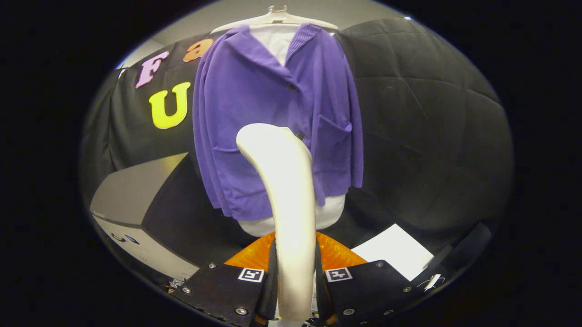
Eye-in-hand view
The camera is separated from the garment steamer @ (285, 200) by 113 mm.
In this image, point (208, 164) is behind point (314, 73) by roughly 43 mm.
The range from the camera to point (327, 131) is 298 mm.
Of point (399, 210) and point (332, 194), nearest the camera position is point (332, 194).
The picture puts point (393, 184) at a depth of 645 mm.
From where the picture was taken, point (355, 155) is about 369 mm away.
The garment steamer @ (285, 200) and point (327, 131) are 231 mm apart.
